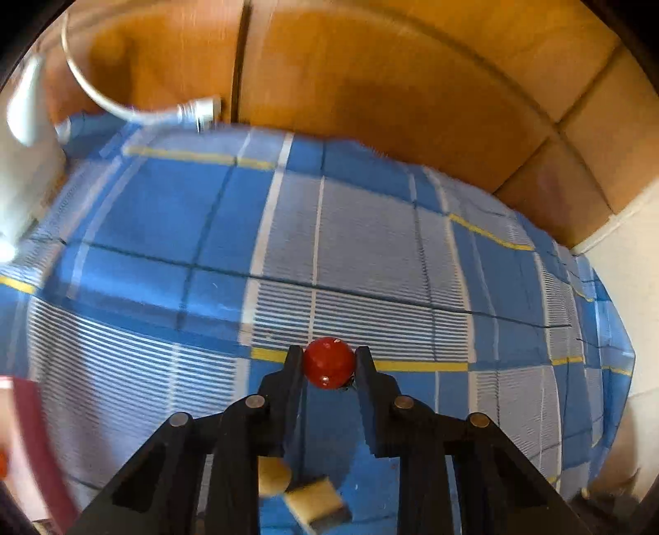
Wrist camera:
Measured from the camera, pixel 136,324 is 11.8 cm away.
